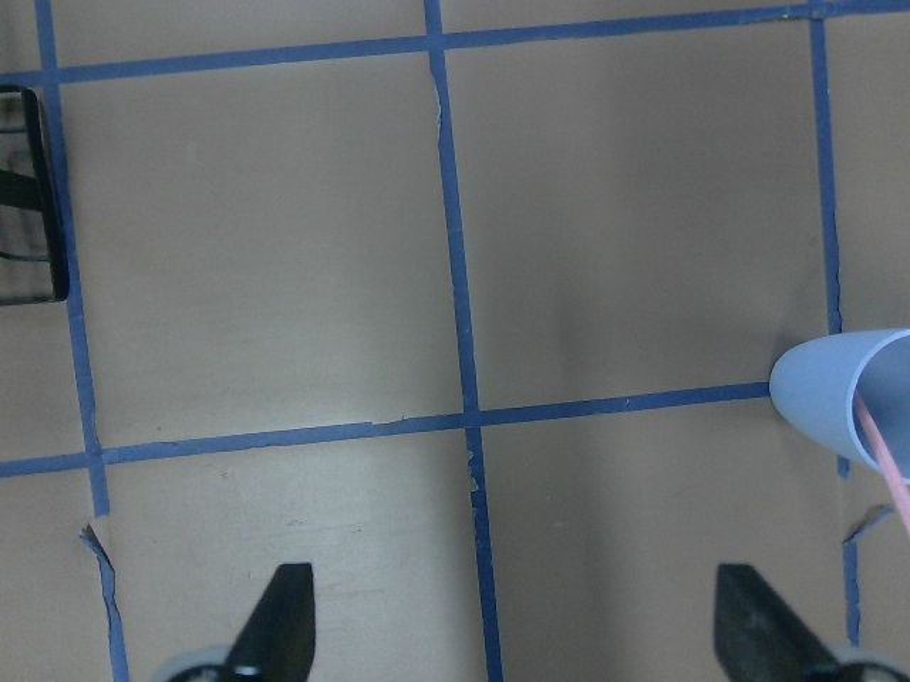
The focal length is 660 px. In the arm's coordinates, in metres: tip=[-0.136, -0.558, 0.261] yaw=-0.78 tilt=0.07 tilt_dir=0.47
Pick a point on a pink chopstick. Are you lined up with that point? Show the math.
Pink chopstick: at (873, 432)
Spot straight below the gripper: (469, 417)
Gap right in the picture ≈ 0.223 m
Gap up in the picture ≈ -0.003 m
Picture right, in the arm's axes = (cos(yaw), sin(yaw)) = (cos(-0.78), sin(-0.78)) = (0.711, -0.703)
Picture up, in the arm's axes = (-sin(yaw), cos(yaw)) = (0.703, 0.711)
Move = gap right · picture right + gap up · picture up = 0.223 · (0.711, -0.703) + (-0.003) · (0.703, 0.711) = (0.156, -0.159) m
Target = tip + move = (-0.136, -0.558) + (0.156, -0.159) = (0.020, -0.717) m
Length of the move = √(0.156² + (-0.159)²) = 0.223 m
Lined up (within 0.02 m)? 0.223 ≥ 0.02, so no
